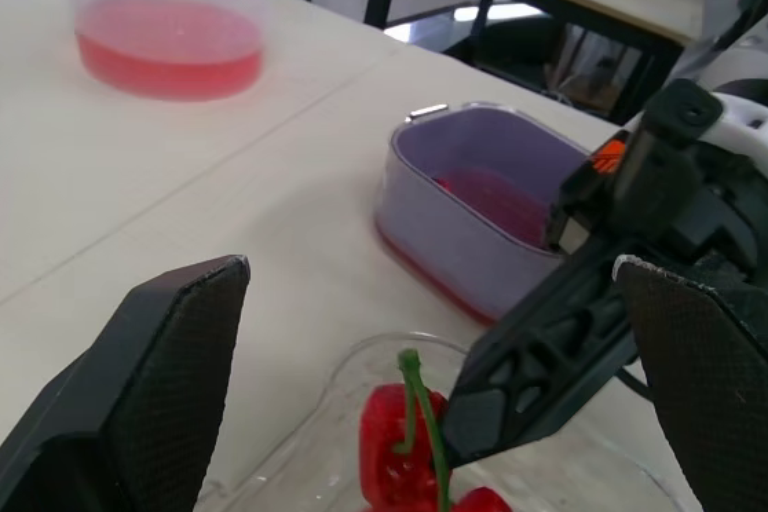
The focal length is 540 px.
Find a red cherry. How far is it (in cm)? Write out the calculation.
Pixel: (397, 479)
Edge pixels: (393, 384), (399, 502)
Size in pixels = √((399 − 393)² + (502 − 384)²) = 118 px
Actual size ≈ 2.5 cm
Depth = focal length × actual size ÷ size in pixels = 540 × 2.5 ÷ 118 = 11.4 cm
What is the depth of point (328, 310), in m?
0.319
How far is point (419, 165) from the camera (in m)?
0.398
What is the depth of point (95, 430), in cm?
5.4
